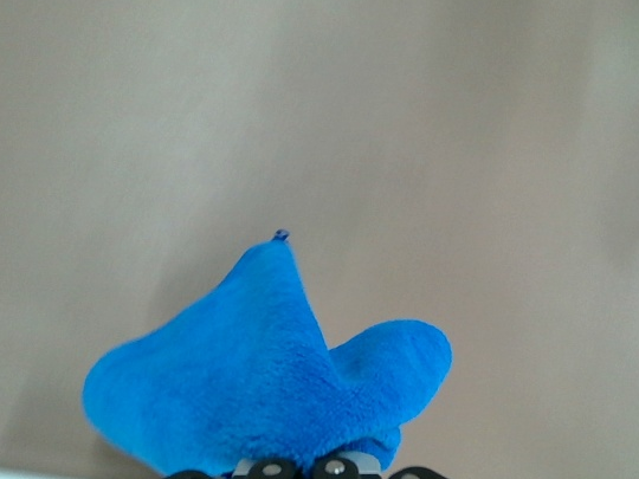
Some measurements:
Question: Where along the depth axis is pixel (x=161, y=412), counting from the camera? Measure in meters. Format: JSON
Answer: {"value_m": 0.199}

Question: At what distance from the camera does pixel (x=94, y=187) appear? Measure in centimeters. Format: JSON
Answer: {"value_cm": 37.5}

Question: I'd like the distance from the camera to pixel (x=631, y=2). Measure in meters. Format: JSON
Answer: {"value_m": 0.617}

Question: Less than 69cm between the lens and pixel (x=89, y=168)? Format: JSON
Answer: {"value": true}

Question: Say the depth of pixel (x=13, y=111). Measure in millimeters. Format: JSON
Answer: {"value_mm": 367}

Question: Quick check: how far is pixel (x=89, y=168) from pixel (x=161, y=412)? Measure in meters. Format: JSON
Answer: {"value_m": 0.249}

